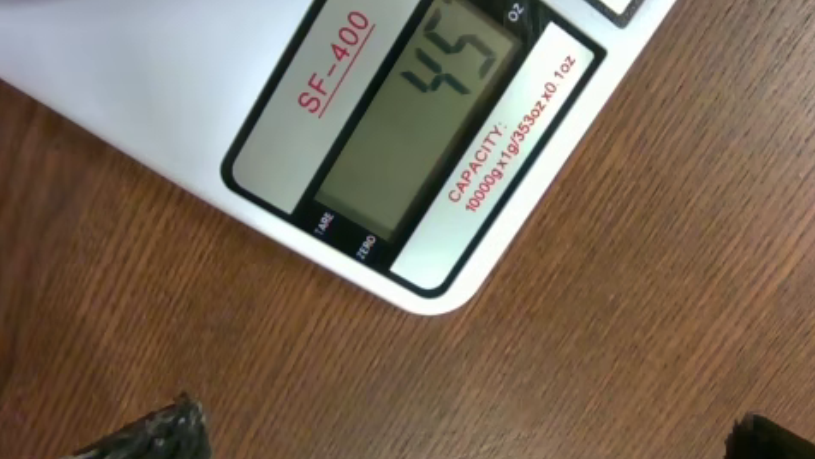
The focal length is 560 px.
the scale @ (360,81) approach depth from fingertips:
47 millimeters
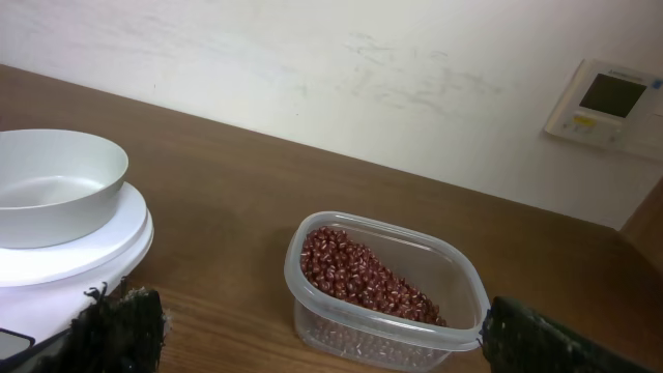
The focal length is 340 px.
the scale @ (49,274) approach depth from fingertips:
114 millimeters
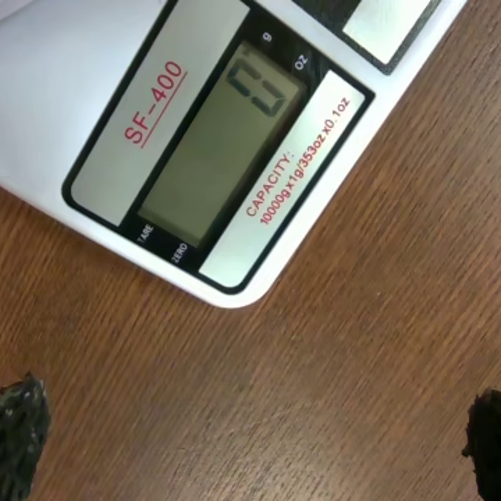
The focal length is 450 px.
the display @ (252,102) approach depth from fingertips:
51 millimeters
